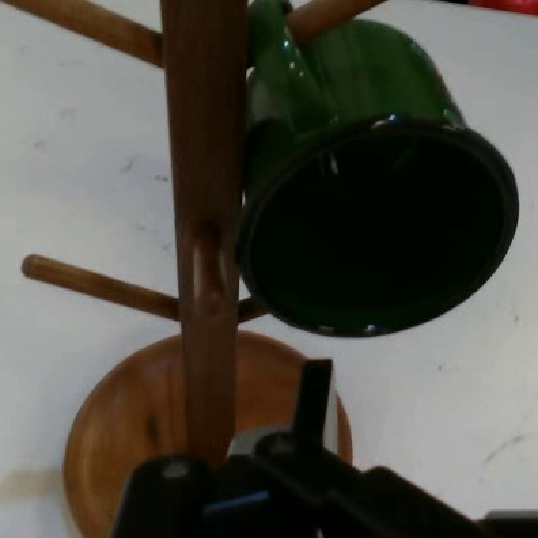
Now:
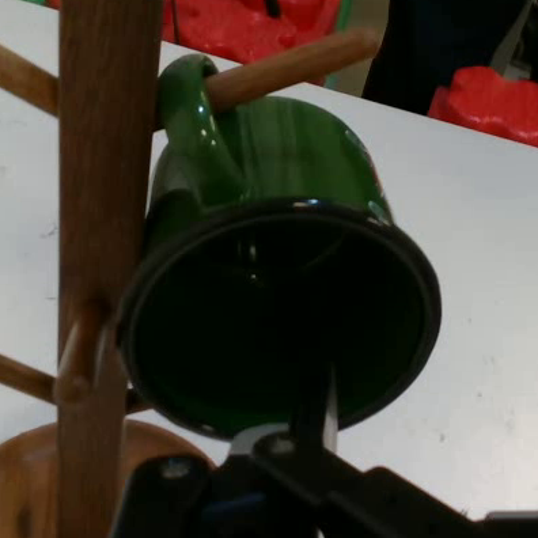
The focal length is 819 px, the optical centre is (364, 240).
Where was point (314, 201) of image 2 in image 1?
[393, 117]
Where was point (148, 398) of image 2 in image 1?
[267, 306]
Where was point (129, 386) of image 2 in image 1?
[242, 299]
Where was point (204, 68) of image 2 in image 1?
[282, 5]
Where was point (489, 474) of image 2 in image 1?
out of view
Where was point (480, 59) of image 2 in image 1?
out of view
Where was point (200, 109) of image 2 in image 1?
[285, 44]
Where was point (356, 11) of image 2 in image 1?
out of view
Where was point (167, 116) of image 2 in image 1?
[257, 54]
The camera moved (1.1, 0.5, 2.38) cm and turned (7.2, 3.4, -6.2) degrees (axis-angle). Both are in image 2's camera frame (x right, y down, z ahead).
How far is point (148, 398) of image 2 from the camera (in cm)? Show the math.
Match in image 1: (267, 306)
Lens distortion: small
Corrected for the turn = (267, 306) rotated by (-7.2, -3.4, 6.2) degrees = (203, 398)
Shift in x = 203 − 148 = 55 px
Pixels from centre = 203 − 364 = -161 px
Depth = (focal length × move right − pixels from centre × move ahead) / shift = (819 × 1.1 − (-161) × 2.38) / 55 = (900.9 − (-383.18)) / 55 = 1284.08 / 55 = 23.3 cm
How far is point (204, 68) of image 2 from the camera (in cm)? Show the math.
Match in image 1: (282, 5)
Lens distortion: small
Corrected for the turn = (282, 5) rotated by (-7.2, -3.4, 6.2) degrees = (256, 102)
Shift in x = 256 − 204 = 52 px
Pixels from centre = 256 − 364 = -108 px
Depth = (focal length × move right − pixels from centre × move ahead) / shift = (819 × 1.1 − (-108) × 2.38) / 52 = (900.9 − (-257.04)) / 52 = 1157.94 / 52 = 22.3 cm
